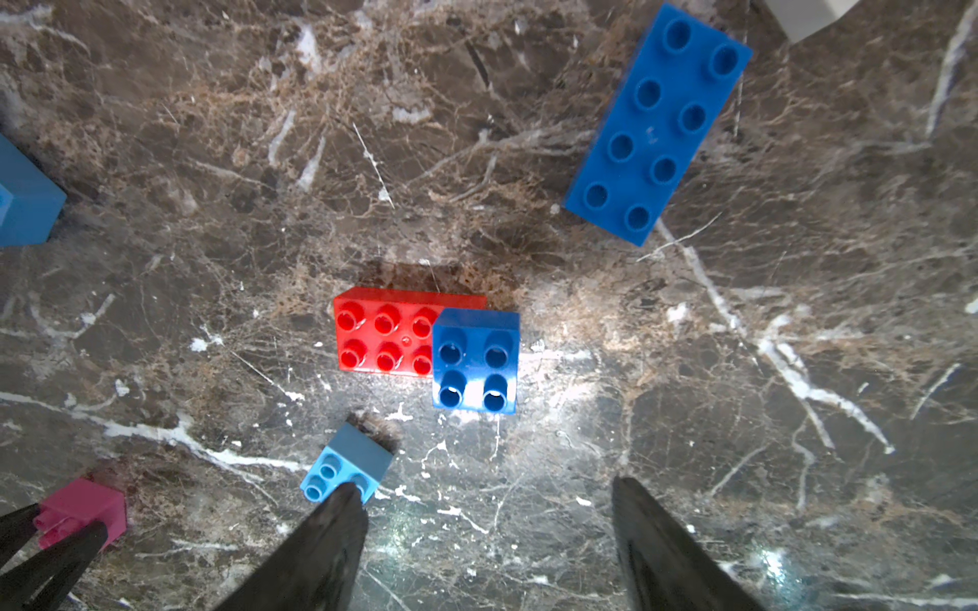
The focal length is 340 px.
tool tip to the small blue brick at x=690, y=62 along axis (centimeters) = 6.8
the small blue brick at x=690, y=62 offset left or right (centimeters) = right: 6.4
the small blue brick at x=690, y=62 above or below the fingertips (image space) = above
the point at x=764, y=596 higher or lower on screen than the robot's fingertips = lower
